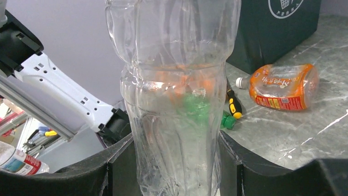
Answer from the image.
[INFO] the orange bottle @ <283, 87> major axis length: 7.5 in.
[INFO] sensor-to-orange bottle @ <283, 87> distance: 18.0 in.
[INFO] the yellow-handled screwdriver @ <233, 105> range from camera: 20.0 in.
